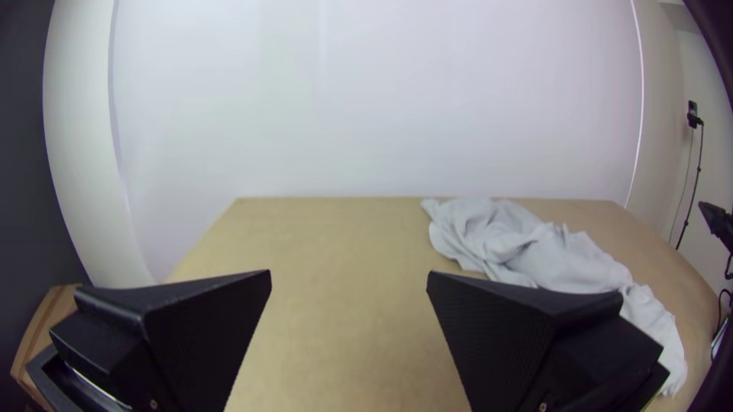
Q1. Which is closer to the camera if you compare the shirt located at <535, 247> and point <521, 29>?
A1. The shirt located at <535, 247>.

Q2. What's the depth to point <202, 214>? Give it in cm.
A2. About 59.3 centimeters.

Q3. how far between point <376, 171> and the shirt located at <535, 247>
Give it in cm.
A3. About 36.9 centimeters.

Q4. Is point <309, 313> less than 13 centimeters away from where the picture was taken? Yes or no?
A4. No.

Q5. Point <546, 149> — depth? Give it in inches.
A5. About 21.9 inches.

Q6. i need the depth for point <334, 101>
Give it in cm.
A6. About 50.8 centimeters.

